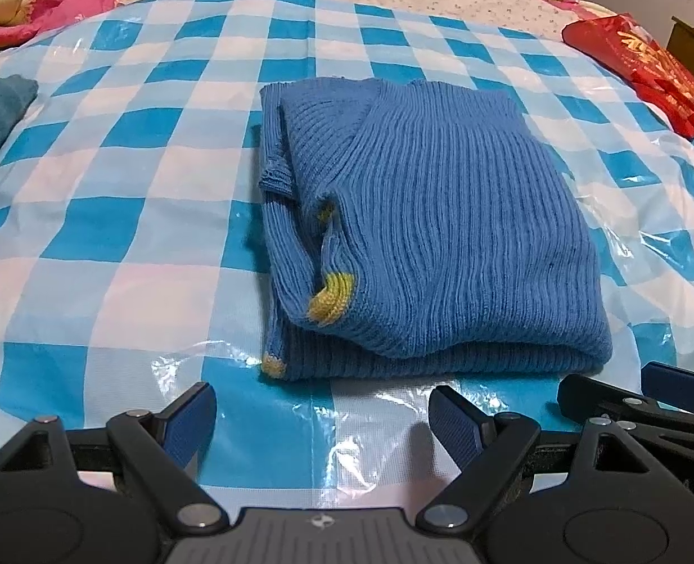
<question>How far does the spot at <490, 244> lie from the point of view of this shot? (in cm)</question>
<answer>18.5 centimetres</answer>
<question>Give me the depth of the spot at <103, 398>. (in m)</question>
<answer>0.149 metres</answer>
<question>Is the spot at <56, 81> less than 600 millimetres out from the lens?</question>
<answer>yes</answer>
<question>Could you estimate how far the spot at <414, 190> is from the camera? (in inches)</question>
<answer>7.7 inches</answer>
